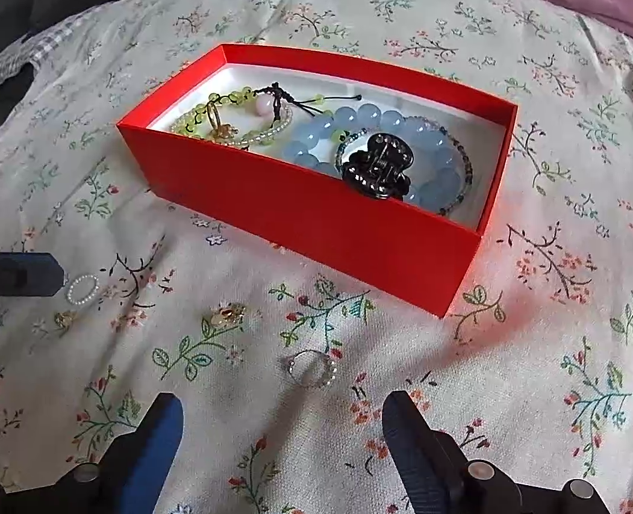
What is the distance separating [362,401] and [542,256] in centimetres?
11.7

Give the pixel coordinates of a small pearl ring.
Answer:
(82, 290)

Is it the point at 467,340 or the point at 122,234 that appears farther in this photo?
the point at 122,234

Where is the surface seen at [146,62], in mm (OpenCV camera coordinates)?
(-170, -210, 322)

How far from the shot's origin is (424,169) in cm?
15.4

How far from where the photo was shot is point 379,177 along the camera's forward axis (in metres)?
0.12

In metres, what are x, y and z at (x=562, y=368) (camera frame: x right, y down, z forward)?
(0.105, 0.043, 0.127)

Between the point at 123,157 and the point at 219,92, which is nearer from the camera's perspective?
the point at 219,92

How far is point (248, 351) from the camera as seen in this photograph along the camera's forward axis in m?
0.15

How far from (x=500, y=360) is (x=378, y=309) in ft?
0.18

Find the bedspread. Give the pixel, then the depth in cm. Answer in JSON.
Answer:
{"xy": [582, 301], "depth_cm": 14.4}

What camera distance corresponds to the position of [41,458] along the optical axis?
4.61 inches

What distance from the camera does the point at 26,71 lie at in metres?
0.57

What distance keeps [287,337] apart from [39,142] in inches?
12.87

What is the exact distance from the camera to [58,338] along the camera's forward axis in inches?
6.25

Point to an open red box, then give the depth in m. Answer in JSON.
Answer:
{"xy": [312, 217], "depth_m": 0.145}

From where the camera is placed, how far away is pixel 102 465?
0.07 meters

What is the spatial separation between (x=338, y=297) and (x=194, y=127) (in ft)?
0.39

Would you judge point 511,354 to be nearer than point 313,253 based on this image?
Yes

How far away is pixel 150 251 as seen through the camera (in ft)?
0.60
